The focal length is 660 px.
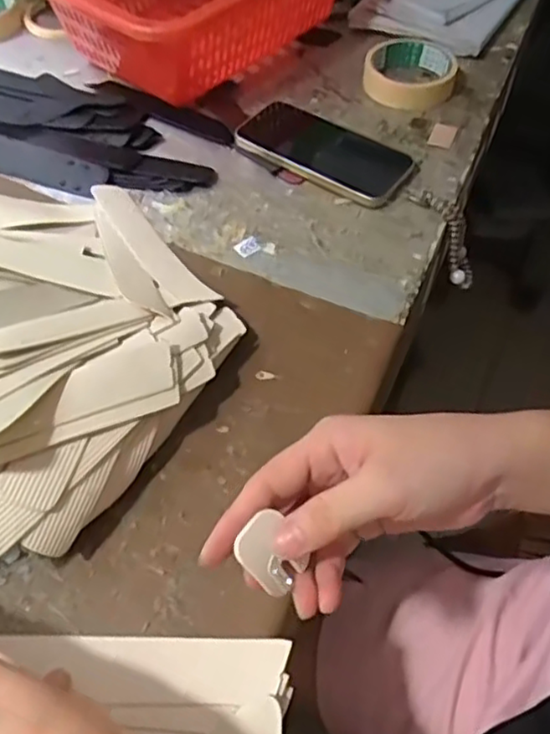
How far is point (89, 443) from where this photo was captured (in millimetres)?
383

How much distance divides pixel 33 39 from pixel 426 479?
2.224 feet

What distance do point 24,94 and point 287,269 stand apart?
1.156 feet

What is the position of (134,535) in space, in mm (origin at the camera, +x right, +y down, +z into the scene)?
(-83, 99, 399)

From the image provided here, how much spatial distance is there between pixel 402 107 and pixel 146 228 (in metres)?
0.291

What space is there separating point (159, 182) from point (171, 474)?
0.280 metres

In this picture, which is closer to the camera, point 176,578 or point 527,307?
point 176,578

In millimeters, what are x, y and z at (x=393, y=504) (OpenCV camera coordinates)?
(54, 62, 299)

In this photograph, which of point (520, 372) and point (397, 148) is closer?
point (397, 148)

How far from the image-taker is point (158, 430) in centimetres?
41.9

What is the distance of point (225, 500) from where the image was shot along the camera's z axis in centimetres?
41.4

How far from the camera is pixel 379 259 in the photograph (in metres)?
0.527

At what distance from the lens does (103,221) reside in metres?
0.534

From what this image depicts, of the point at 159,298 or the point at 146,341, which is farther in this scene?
the point at 159,298

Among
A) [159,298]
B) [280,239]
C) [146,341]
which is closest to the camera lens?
[146,341]

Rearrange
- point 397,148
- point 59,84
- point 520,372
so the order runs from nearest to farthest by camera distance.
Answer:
point 397,148 < point 59,84 < point 520,372

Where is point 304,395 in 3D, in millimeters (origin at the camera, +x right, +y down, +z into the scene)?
(20, 19, 456)

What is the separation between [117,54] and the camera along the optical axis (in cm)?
62.5

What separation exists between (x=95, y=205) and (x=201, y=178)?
3.81 inches

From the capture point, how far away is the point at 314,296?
50.4 cm

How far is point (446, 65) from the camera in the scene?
65.3 cm

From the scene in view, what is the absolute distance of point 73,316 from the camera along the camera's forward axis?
42.2cm

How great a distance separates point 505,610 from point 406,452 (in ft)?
0.840
